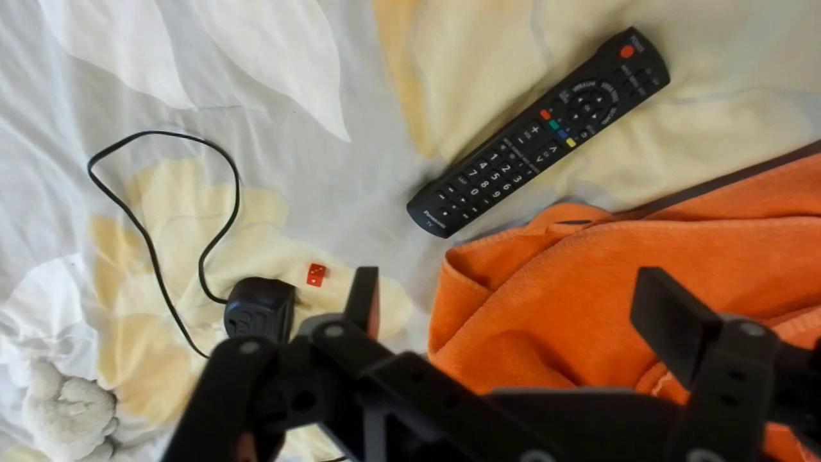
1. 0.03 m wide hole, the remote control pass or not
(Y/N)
N
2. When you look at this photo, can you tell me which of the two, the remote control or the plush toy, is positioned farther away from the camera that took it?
plush toy
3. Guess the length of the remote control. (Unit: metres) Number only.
0.212
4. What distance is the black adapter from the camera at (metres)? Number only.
0.469
